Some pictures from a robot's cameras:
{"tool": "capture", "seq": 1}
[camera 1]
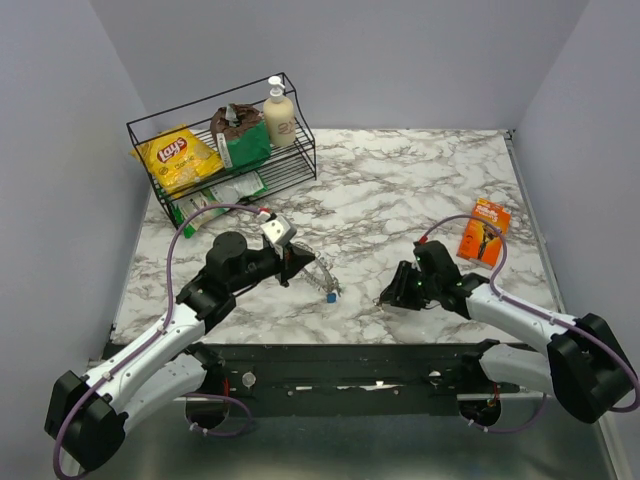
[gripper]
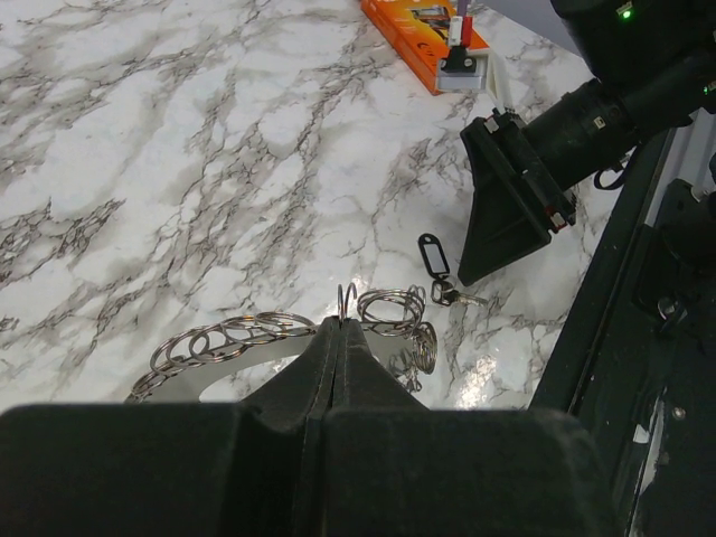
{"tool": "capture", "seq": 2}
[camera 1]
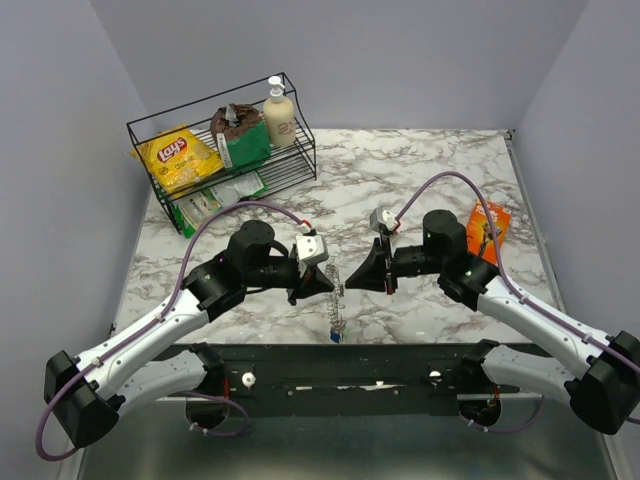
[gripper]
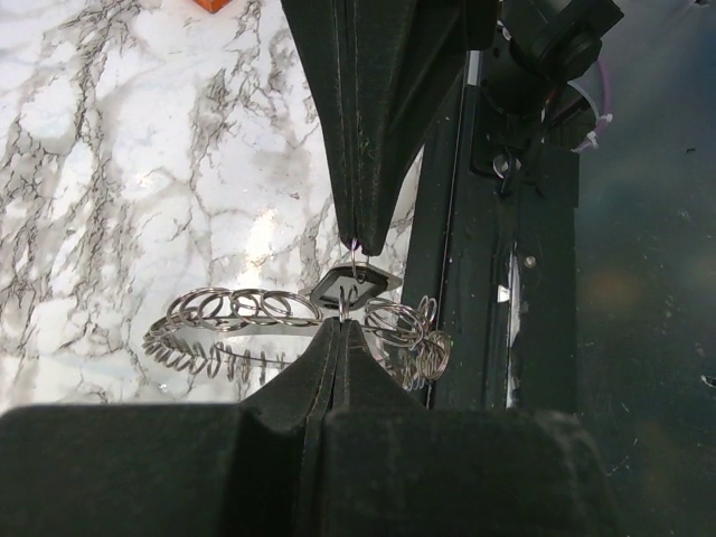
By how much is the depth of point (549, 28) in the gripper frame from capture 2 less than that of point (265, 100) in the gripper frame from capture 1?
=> 12 centimeters
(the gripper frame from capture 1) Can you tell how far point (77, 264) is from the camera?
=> 34 centimeters
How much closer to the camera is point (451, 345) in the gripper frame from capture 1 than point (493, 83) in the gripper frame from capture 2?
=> 8 centimeters
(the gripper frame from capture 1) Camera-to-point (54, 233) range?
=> 35 centimeters
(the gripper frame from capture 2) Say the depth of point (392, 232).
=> 39 centimeters
